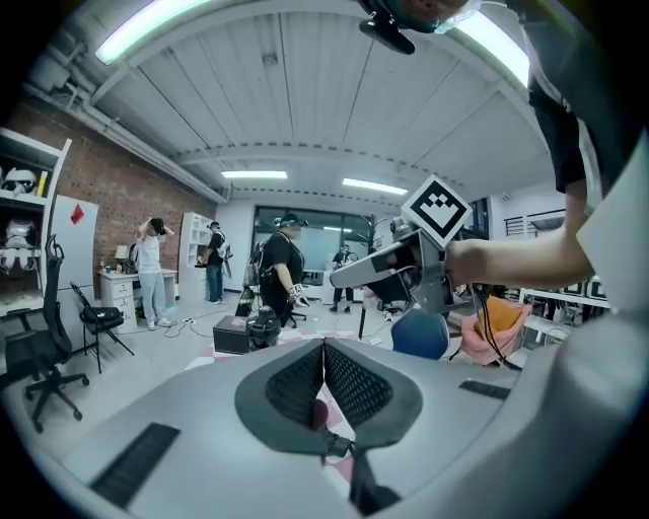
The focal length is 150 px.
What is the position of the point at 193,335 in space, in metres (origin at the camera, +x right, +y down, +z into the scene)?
(-1.825, 1.054, 1.642)

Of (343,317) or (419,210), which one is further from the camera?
(343,317)

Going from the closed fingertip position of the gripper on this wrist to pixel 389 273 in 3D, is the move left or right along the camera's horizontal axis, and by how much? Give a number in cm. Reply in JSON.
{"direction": "right", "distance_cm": 7.4}

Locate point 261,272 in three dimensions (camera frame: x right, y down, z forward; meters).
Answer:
(-0.581, 0.113, 1.372)

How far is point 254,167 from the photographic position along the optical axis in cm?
289.6

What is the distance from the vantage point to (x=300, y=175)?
3.265 metres

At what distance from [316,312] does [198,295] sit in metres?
2.708

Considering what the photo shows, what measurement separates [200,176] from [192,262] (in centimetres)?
217.7

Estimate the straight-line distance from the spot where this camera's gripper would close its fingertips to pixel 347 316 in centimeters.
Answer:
349.9

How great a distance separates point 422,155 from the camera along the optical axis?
6.664 ft

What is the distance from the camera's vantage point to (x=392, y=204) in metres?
4.321

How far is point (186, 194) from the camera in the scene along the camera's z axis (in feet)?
9.006

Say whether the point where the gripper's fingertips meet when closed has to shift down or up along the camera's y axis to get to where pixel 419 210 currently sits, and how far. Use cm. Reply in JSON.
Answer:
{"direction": "up", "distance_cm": 10.4}

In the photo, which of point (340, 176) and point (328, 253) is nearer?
point (340, 176)

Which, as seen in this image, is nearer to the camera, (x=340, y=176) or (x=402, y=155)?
(x=402, y=155)

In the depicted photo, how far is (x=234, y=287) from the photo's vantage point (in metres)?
4.158

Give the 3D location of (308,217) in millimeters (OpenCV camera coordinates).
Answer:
(-434, -1263, 4431)

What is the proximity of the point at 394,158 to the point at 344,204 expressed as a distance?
2.173 meters

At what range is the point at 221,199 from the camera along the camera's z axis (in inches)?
144.41

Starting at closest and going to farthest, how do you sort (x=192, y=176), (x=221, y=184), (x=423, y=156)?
(x=423, y=156) → (x=192, y=176) → (x=221, y=184)

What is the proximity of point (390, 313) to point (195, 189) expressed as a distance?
18.357 ft

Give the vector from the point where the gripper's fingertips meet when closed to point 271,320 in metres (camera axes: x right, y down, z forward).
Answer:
(-0.149, 0.111, 0.278)

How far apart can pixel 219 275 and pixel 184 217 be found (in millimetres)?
1612

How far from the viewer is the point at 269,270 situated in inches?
52.77

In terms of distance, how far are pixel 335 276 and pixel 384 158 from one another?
301.7 centimetres

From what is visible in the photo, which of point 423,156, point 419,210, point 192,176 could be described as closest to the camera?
point 419,210

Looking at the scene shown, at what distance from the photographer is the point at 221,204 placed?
4.088 m
